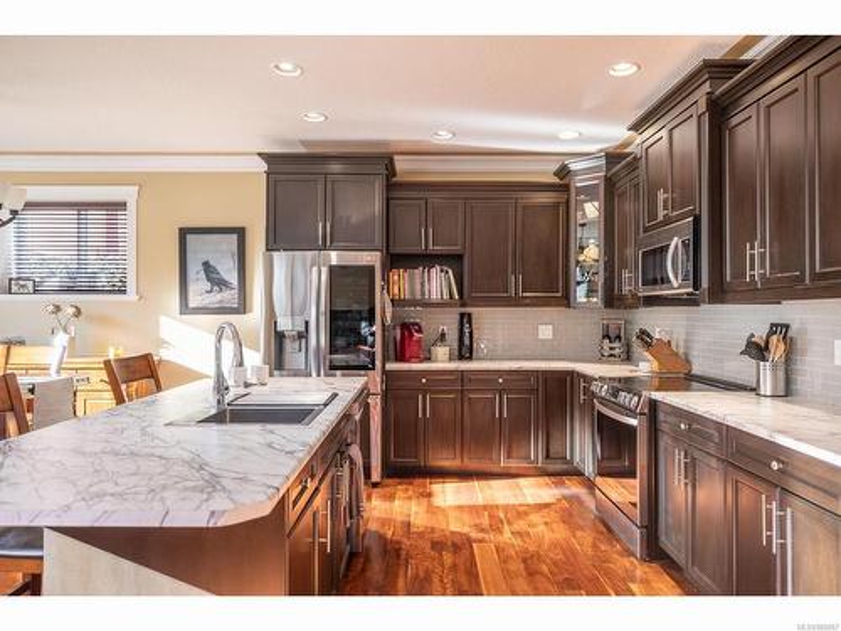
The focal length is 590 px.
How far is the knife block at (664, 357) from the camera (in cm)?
396.7
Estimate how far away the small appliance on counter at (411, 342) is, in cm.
489.5
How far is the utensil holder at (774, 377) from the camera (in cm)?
277.7
